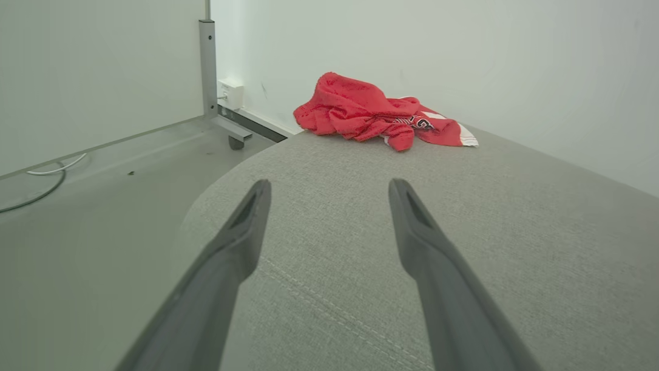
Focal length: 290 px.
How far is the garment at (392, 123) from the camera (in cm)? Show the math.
Physical size ≈ 24.2 cm
Opposite edges: (311, 99), (465, 145)
Apparent size = √((465 − 311)² + (145 − 99)²) = 161 px
Depth = focal length × physical size / apparent size = 290 × 24.2 / 161 = 43.6 cm
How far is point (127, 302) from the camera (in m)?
0.502
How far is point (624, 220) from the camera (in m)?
0.333
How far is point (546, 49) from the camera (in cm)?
58.8
